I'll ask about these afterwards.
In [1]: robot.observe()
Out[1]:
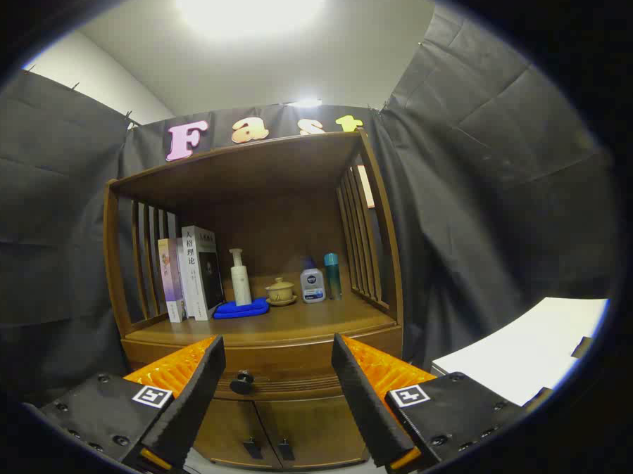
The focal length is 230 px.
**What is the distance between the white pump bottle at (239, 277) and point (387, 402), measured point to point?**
568 millimetres

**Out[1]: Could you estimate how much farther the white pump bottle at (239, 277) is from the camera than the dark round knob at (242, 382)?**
295 millimetres

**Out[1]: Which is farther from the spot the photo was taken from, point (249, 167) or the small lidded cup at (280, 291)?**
the small lidded cup at (280, 291)

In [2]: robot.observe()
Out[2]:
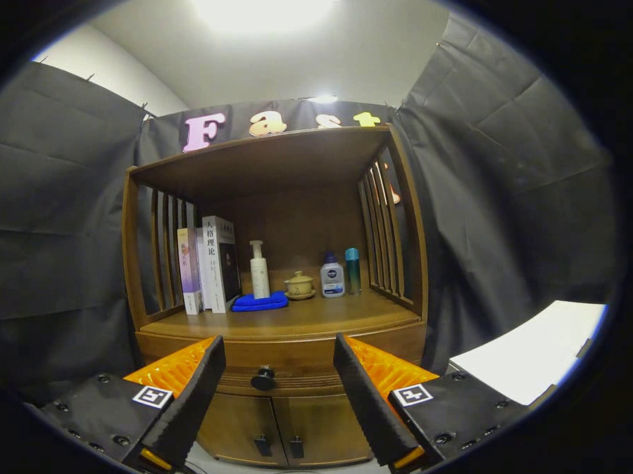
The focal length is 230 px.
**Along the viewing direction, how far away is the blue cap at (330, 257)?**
613 millimetres

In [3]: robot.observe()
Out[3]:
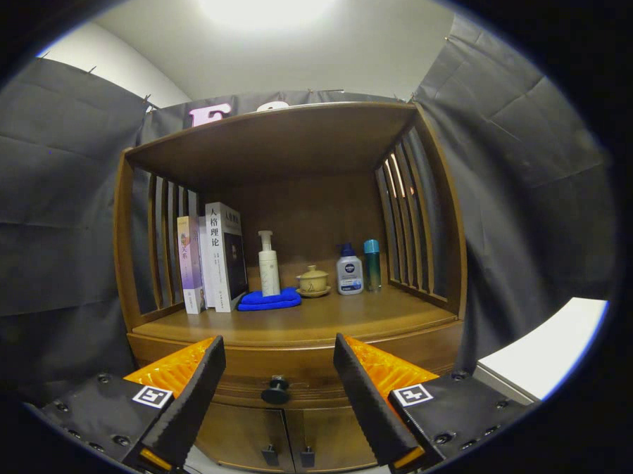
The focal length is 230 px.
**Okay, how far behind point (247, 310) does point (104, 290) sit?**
188 millimetres

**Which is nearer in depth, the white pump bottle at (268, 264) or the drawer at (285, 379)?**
the drawer

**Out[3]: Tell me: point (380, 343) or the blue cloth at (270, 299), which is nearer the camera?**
point (380, 343)

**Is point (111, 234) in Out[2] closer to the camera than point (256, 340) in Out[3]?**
no

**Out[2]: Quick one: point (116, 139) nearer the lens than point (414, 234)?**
no

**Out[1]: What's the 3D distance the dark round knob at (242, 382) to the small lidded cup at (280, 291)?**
327 millimetres

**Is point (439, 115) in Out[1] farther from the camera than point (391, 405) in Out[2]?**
yes

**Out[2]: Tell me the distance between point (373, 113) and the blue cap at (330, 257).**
1435 millimetres

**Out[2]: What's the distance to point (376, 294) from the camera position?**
575 millimetres

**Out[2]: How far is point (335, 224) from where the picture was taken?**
711 millimetres

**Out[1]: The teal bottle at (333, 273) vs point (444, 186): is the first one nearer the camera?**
yes

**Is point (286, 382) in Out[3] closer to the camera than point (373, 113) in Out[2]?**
yes

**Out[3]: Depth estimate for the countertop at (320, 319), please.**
372 millimetres

